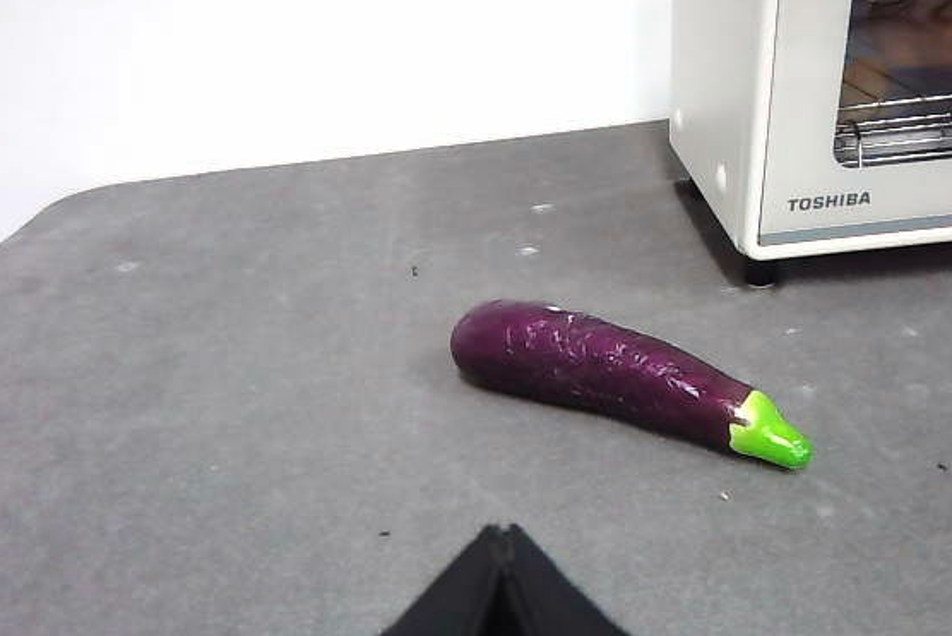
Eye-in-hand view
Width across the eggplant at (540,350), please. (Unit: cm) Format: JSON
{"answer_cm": 3.7}
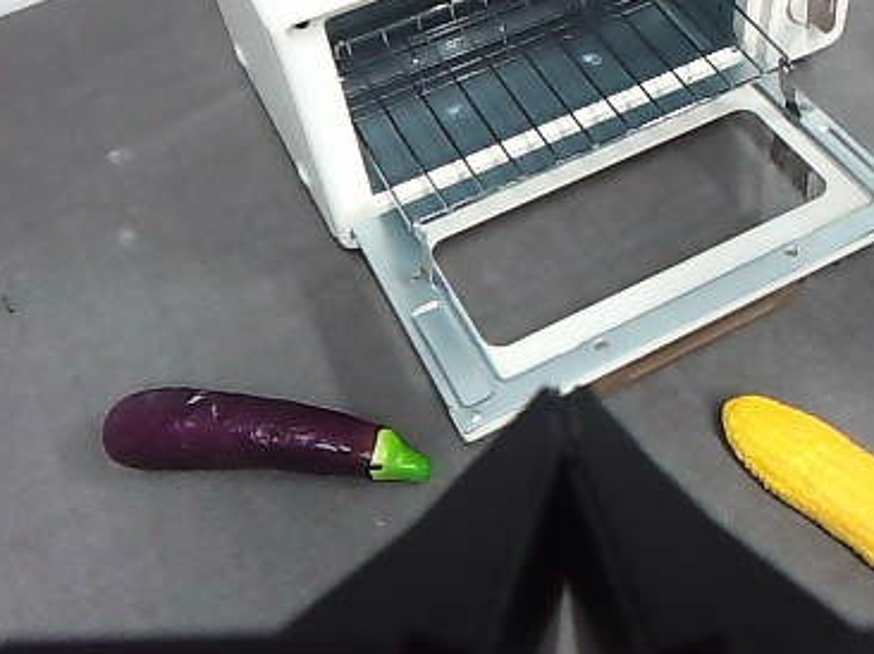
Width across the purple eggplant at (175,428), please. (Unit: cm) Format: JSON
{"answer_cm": 3.4}
